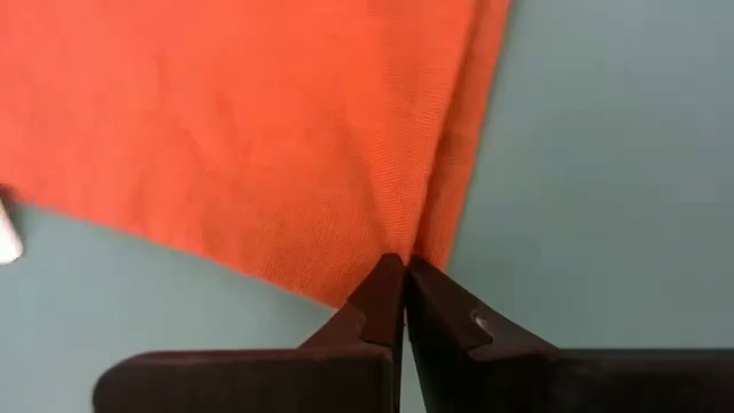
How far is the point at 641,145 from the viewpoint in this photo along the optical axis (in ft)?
0.362

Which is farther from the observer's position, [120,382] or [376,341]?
[376,341]

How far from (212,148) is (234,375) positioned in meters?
0.100

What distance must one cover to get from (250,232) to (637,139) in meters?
0.123

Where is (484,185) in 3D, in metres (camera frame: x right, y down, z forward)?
(0.037, -0.008, 0.121)

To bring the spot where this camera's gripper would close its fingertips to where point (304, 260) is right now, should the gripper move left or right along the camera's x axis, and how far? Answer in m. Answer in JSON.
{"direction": "left", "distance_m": 0.032}

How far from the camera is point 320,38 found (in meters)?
0.114

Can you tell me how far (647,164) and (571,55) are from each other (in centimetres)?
4.0

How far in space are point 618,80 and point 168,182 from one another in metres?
0.146

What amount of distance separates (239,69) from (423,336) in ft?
0.317

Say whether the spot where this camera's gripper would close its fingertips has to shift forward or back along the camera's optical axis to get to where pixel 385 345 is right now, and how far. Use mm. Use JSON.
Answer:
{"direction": "back", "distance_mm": 50}

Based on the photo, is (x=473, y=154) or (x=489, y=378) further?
(x=473, y=154)

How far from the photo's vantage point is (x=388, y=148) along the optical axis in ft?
0.379

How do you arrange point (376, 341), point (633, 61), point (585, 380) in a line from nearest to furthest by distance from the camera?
point (585, 380), point (376, 341), point (633, 61)

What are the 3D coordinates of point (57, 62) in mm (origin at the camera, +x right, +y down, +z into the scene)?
(-105, -49, 124)

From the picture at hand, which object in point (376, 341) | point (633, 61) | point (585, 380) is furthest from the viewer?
point (633, 61)

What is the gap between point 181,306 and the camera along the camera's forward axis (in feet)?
0.442

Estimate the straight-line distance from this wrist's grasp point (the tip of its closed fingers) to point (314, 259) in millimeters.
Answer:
31

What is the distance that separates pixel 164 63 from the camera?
0.392 feet

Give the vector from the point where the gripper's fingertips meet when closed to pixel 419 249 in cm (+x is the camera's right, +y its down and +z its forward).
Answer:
(0.6, -0.6, 1.4)

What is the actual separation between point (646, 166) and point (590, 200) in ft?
0.060

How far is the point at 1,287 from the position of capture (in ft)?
0.474

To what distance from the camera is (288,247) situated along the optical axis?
12.2 cm

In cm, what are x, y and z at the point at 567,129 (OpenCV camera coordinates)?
(6.1, -2.5, 11.4)

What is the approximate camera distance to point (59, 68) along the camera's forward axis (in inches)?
4.88

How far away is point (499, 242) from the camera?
120 millimetres
